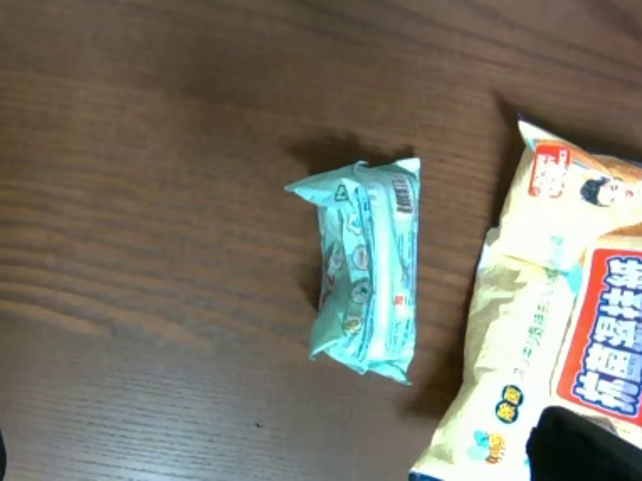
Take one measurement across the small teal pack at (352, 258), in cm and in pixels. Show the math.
Physical size ~ 10.6 cm
Edges: (352, 165), (352, 367)
Size in the image = 367 - 165 = 202 px
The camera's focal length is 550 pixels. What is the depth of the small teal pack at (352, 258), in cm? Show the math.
Distance = focal length * physical size / size in the image = 550 * 10.6 / 202 = 28.9 cm
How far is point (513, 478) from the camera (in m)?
0.266
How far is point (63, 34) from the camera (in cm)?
32.0
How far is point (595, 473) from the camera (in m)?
0.073
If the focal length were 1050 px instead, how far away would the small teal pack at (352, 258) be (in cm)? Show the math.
Distance = focal length * physical size / size in the image = 1050 * 10.6 / 202 = 55.1 cm
